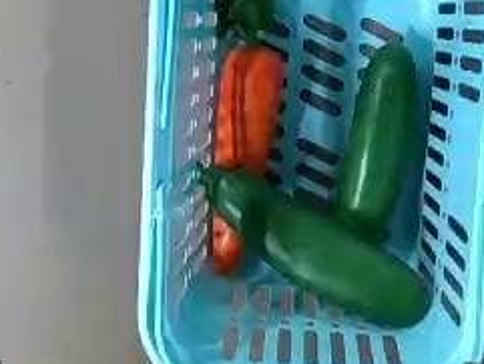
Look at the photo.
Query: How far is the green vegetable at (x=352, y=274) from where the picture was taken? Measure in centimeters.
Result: 50.8
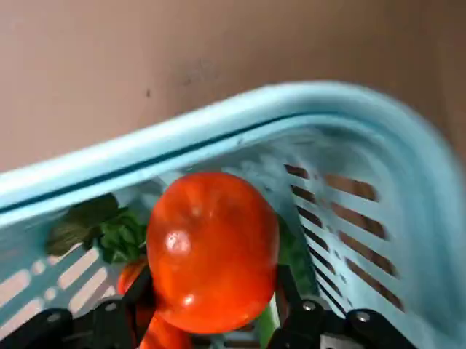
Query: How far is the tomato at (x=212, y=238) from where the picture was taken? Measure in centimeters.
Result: 12.8
